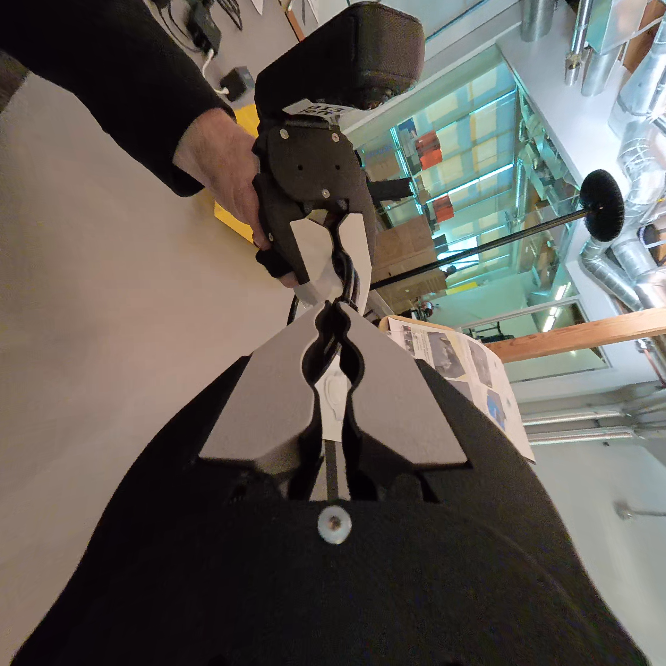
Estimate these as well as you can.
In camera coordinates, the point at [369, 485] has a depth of 649 millimeters.
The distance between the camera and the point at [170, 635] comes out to 38 millimeters.
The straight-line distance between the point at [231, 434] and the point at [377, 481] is 39 millimeters.
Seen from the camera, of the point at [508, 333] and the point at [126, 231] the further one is the point at [508, 333].
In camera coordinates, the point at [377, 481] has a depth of 73 millimeters.
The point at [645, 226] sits 2950 millimeters from the camera.
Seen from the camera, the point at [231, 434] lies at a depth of 69 millimeters.
